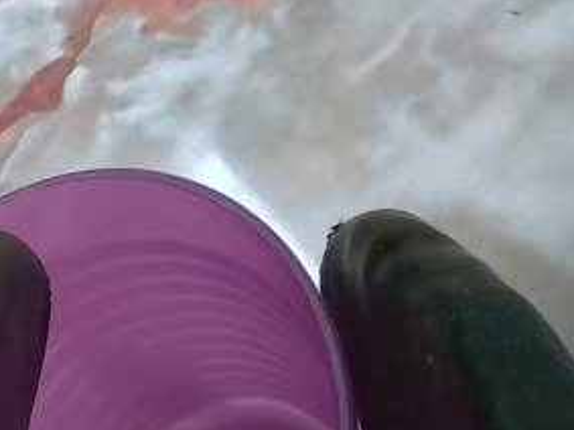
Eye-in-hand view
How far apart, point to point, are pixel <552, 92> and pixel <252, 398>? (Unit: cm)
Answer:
10.7 centimeters
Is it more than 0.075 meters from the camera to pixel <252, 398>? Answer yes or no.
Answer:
yes
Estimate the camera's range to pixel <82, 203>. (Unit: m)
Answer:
0.120 meters
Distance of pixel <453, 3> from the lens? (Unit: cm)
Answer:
22.8 centimeters
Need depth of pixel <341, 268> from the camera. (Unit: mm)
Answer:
97 millimeters
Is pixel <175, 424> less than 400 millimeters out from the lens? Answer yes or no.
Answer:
yes
